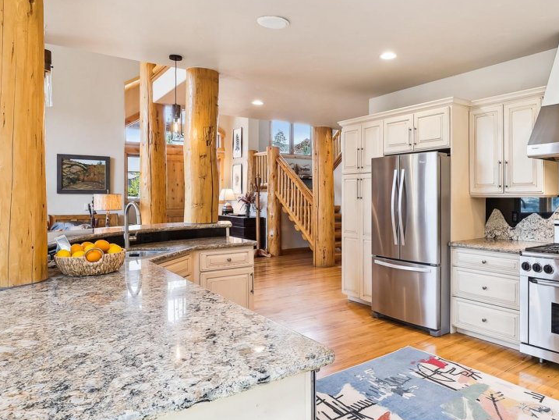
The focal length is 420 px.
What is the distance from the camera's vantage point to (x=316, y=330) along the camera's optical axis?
4.03 metres

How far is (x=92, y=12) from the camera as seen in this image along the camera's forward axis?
125 inches

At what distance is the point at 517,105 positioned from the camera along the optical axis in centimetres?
335

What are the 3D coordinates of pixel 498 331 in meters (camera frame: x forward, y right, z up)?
(3.31, 1.86, -1.03)

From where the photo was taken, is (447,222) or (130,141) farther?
(130,141)

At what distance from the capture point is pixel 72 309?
1650 mm

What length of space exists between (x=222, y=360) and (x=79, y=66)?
8.48 meters

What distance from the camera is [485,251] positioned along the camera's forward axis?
134 inches

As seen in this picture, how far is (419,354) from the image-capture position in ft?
10.8

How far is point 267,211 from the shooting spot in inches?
348

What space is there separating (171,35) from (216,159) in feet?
4.28

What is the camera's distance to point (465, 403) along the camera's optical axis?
8.09 ft

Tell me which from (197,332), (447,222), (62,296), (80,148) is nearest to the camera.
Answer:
(197,332)

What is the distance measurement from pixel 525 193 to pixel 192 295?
9.62 feet

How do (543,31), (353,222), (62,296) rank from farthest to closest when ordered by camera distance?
(353,222)
(543,31)
(62,296)

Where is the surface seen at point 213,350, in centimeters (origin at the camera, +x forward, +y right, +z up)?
(115, -16, -37)

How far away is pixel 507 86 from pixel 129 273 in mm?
3591

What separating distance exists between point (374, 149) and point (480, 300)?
77.2 inches

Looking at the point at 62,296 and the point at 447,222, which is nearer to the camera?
the point at 62,296

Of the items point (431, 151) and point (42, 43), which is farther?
point (431, 151)

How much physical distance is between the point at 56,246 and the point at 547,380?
131 inches

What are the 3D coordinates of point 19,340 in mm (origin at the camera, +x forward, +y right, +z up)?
(1322, -715, -366)

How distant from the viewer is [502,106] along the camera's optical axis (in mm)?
3477
